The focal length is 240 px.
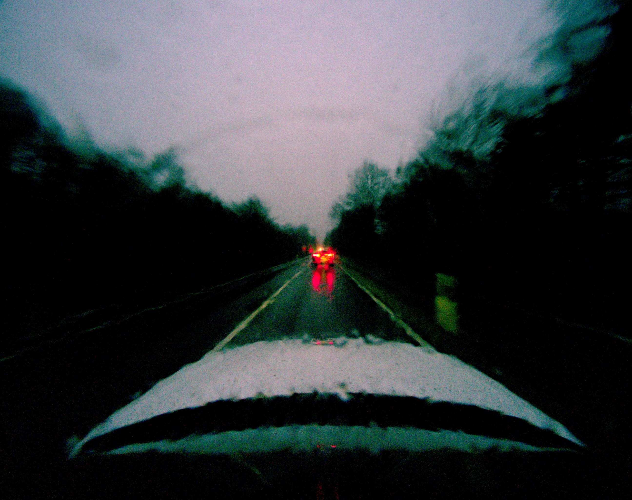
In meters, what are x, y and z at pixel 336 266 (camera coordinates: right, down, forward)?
(1.35, 1.47, 20.10)

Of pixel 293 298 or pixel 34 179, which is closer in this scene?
pixel 293 298

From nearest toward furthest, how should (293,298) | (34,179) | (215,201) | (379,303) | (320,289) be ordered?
(379,303) → (293,298) → (34,179) → (320,289) → (215,201)

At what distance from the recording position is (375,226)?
1695 inches

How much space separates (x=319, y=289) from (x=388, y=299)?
42.3 feet

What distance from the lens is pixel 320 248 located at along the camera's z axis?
20.4 metres

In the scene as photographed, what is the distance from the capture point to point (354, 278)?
1240 centimetres

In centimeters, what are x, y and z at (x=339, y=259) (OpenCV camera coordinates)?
(162, 93, 2016)

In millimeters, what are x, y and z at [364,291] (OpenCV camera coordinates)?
(1652, 1579, 8826)

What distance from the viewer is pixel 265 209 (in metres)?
42.7

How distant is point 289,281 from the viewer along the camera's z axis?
11.8 m

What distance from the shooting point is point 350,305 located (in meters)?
6.61

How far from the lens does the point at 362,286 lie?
967 cm

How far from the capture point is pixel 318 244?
2025 centimetres

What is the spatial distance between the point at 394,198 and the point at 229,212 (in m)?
22.6

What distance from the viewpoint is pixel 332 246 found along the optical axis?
20.1m

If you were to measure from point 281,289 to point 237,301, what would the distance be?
7.38 ft

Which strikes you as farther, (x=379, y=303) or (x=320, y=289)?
(x=320, y=289)

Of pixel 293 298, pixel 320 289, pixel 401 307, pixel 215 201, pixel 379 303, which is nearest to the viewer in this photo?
pixel 401 307

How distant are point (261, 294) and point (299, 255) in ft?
151

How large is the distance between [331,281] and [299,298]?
1245 cm

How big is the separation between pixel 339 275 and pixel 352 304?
13.3 metres

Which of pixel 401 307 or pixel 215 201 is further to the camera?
pixel 215 201
